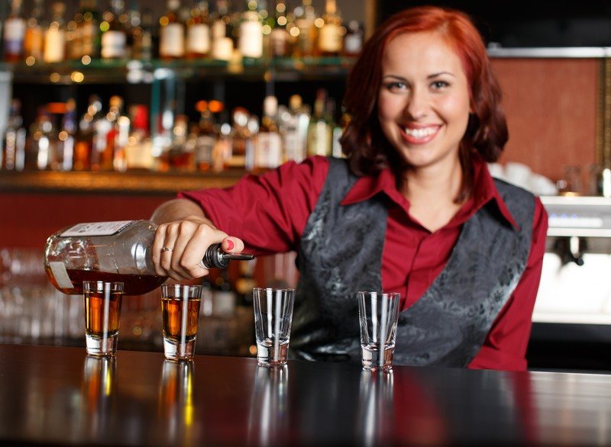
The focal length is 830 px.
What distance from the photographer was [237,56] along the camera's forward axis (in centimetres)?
304

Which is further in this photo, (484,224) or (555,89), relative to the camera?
(555,89)

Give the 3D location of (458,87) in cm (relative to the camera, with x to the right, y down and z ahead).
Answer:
(30, -27, 164)

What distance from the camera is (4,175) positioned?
3152 millimetres

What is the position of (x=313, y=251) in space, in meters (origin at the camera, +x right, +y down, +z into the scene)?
(0.02, 0.06, 1.64)

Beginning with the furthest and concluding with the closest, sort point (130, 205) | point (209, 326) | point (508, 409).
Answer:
point (130, 205)
point (209, 326)
point (508, 409)

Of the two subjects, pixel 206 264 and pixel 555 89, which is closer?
pixel 206 264

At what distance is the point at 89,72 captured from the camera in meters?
3.23

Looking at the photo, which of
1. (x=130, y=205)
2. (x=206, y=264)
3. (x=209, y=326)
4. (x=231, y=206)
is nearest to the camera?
(x=206, y=264)

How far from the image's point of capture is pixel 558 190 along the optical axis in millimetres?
2662

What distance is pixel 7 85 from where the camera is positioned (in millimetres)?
3484

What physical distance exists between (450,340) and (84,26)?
2.19 meters

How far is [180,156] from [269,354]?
7.07 feet

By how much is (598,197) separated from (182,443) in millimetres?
2147

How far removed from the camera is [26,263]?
3207 mm

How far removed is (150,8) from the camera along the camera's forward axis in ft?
11.2

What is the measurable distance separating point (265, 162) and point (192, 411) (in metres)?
2.30

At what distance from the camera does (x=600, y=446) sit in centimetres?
63

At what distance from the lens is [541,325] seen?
253 centimetres

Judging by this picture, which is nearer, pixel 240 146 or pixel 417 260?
pixel 417 260

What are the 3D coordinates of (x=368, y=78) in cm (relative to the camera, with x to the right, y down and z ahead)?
(13, -30, 171)

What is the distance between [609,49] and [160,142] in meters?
1.65

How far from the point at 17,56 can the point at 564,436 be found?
3013 mm
